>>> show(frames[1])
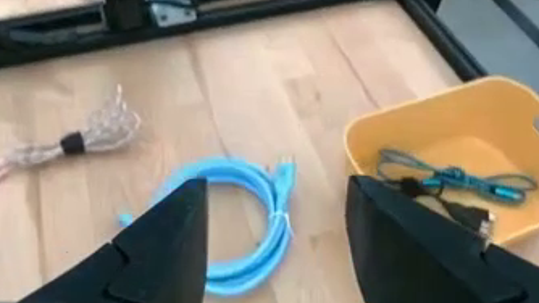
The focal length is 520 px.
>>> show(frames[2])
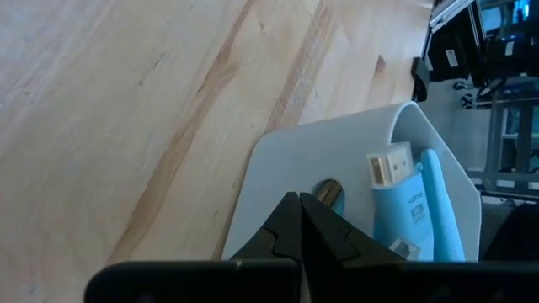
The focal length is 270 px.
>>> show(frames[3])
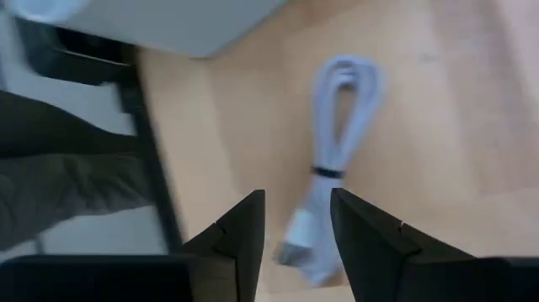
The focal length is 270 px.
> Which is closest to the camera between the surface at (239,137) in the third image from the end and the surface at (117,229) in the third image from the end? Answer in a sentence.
That's the surface at (117,229) in the third image from the end.
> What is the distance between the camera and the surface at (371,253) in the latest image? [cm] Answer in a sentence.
The depth is 7.1 cm.
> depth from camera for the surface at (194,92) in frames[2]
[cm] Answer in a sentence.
I'd estimate 13.3 cm.
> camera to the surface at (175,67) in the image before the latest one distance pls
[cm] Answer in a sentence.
I'd say 12.7 cm.
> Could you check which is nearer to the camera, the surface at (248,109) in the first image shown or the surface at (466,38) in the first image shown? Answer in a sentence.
It looks like the surface at (248,109) in the first image shown is nearer.
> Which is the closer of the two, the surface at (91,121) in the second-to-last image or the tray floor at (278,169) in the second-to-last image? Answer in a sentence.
Pretty sure it's the surface at (91,121) in the second-to-last image.
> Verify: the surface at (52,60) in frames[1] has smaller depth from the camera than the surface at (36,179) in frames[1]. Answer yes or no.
no
